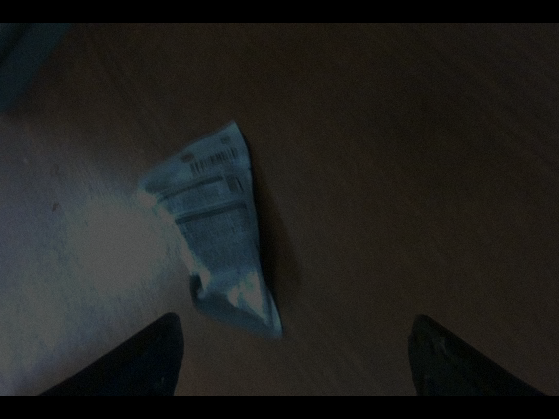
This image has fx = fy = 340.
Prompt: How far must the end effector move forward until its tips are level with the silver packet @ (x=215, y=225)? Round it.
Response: 10 cm.

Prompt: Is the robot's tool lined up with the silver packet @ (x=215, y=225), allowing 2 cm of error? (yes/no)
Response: No.

